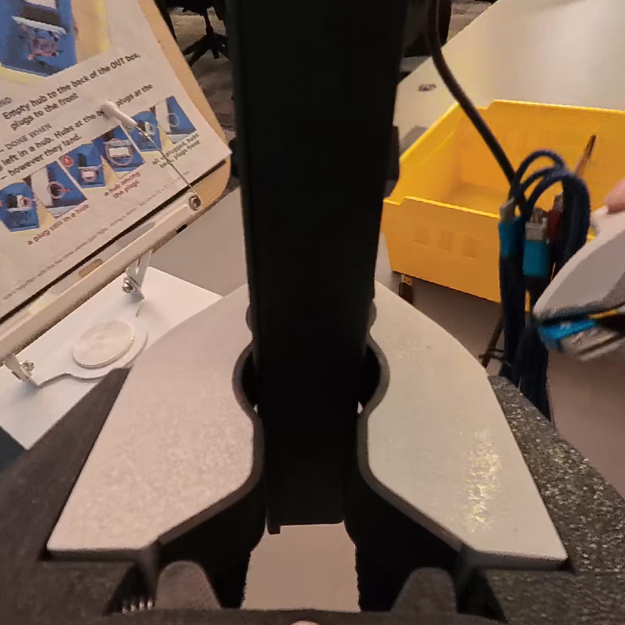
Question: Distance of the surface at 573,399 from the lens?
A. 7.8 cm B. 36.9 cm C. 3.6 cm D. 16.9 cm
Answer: B. 36.9 cm

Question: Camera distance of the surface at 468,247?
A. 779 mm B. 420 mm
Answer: B. 420 mm

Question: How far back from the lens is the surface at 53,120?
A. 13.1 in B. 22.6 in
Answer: A. 13.1 in

